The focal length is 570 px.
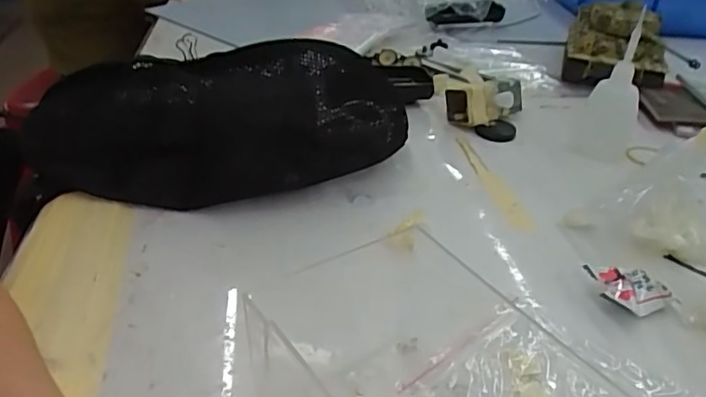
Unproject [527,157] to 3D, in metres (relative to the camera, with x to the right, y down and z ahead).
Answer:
(0.152, -0.035, 0.492)

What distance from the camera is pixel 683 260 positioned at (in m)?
0.360

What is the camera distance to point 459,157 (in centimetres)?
47.0

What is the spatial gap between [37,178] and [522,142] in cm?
39.2

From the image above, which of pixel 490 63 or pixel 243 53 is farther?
pixel 490 63

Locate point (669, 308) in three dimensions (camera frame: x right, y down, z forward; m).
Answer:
(0.180, 0.063, 0.323)

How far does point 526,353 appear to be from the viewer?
292mm

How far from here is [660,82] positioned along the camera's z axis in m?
0.585

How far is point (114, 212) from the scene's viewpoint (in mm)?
375

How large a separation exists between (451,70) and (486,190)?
230mm

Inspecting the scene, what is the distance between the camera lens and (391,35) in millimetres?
719

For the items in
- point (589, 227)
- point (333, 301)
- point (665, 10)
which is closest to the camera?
point (333, 301)

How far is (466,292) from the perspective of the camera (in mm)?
310

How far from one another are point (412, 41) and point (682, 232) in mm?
465

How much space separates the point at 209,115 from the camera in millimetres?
369

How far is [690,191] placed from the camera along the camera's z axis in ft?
1.223

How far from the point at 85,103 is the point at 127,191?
0.079 meters

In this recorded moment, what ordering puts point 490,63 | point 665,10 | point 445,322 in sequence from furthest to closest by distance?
point 665,10 > point 490,63 > point 445,322

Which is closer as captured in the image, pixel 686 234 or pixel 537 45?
pixel 686 234

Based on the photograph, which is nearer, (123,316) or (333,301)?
(123,316)

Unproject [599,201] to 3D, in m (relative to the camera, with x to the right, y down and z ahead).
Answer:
(0.165, 0.002, 0.382)

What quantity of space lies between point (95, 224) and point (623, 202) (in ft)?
1.129

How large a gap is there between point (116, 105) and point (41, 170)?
0.243ft
